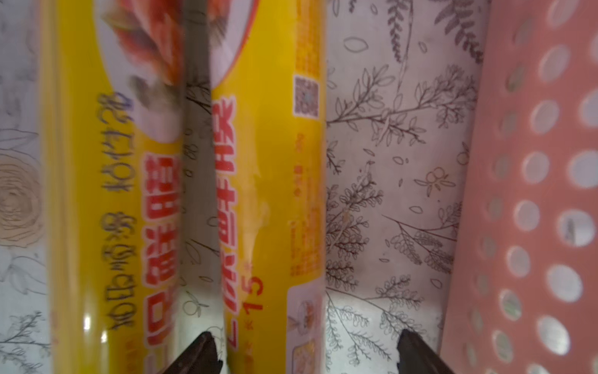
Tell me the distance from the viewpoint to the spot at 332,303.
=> 12.3 cm
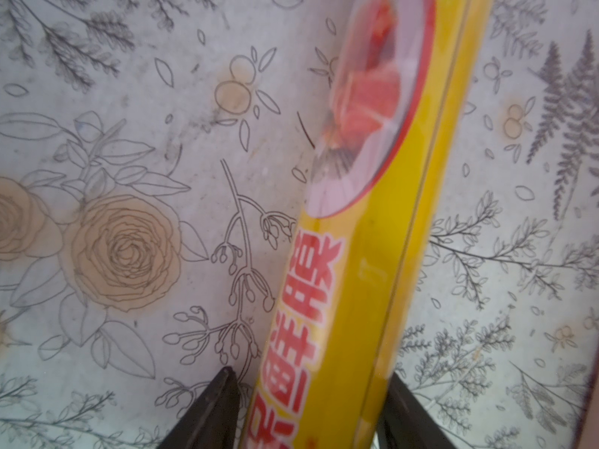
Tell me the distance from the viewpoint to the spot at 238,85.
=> 9.3 cm
